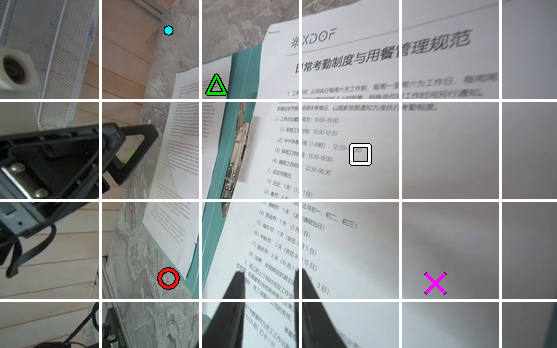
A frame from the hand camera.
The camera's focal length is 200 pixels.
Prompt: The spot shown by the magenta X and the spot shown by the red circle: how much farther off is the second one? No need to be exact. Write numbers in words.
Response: Twenty centimetres

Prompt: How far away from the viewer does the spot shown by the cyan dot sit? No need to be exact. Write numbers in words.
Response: Fifty centimetres

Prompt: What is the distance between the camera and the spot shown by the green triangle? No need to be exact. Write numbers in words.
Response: Twenty-nine centimetres

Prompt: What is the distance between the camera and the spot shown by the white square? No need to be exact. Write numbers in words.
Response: Fourteen centimetres

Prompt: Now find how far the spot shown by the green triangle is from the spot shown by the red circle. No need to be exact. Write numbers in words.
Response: Twenty-nine centimetres

